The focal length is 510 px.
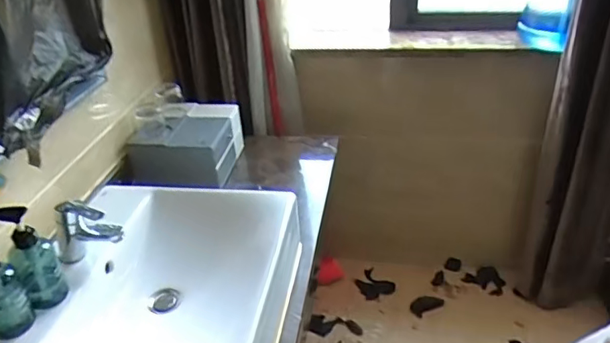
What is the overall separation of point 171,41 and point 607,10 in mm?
1561

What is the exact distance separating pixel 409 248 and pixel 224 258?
1.14 metres

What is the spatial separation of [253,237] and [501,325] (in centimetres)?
111.0

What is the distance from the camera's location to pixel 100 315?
0.92 meters

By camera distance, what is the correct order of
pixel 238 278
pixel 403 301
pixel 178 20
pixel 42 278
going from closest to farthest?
pixel 42 278 < pixel 238 278 < pixel 178 20 < pixel 403 301

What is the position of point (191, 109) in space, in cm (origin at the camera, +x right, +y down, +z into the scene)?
(-31.0, -16.8, 140.6)

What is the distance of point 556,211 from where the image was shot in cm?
179.9

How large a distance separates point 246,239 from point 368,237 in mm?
969

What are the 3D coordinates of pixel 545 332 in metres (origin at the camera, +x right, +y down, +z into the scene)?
(0.810, 0.541, 1.719)

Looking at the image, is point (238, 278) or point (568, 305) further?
point (568, 305)

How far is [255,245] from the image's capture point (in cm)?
104.2

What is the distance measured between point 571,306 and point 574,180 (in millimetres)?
452

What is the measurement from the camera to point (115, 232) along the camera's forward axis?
906 millimetres

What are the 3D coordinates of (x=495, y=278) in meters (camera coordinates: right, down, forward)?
(0.715, 0.400, 1.921)

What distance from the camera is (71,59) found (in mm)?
1091

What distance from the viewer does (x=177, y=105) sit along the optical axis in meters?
1.42

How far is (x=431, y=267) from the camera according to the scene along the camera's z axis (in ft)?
6.74

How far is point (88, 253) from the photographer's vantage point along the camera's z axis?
942 millimetres

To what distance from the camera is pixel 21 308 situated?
795mm

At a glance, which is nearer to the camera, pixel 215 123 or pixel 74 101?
pixel 74 101

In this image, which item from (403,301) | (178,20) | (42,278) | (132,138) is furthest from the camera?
(403,301)

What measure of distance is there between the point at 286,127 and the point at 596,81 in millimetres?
1090

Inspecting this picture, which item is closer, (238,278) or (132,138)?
(238,278)
